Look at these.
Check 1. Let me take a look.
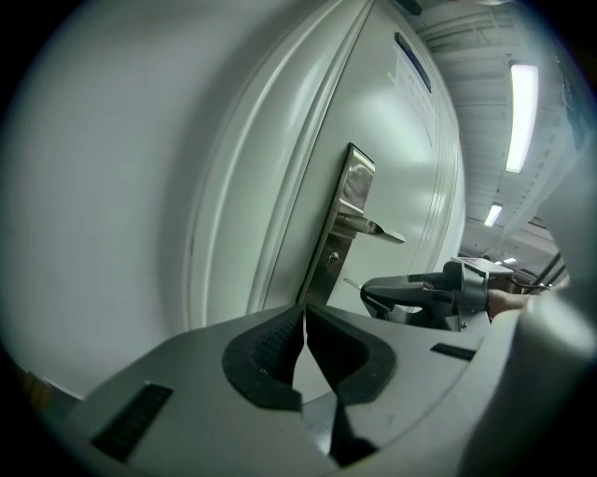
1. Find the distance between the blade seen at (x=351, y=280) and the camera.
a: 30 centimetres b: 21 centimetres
a: 30 centimetres
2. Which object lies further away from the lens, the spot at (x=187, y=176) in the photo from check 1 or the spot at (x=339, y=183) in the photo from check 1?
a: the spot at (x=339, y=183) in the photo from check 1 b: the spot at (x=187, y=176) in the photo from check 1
a: the spot at (x=339, y=183) in the photo from check 1
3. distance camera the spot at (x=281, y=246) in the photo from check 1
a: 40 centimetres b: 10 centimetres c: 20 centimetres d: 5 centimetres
c: 20 centimetres
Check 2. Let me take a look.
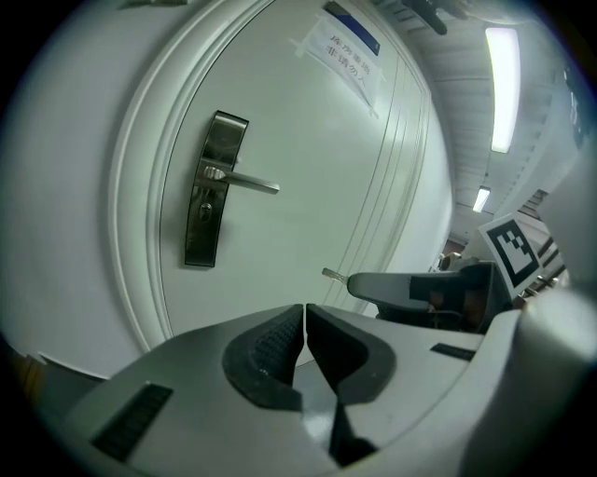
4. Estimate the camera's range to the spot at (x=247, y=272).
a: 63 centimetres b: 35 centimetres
b: 35 centimetres
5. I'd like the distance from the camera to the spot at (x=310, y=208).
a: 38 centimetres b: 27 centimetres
a: 38 centimetres
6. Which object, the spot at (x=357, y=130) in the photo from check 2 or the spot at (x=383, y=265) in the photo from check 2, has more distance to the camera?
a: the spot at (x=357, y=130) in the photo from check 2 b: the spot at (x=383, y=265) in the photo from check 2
b: the spot at (x=383, y=265) in the photo from check 2
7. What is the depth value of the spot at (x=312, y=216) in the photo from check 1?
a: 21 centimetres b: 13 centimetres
a: 21 centimetres
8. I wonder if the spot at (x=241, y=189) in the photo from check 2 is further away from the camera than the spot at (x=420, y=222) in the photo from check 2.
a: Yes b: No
b: No
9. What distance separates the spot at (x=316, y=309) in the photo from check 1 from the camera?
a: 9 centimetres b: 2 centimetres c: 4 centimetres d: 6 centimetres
a: 9 centimetres
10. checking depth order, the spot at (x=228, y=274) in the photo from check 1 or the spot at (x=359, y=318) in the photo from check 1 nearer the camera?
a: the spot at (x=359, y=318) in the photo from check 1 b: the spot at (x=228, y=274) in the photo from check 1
a: the spot at (x=359, y=318) in the photo from check 1
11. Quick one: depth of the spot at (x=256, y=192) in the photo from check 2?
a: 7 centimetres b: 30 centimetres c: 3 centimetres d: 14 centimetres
b: 30 centimetres
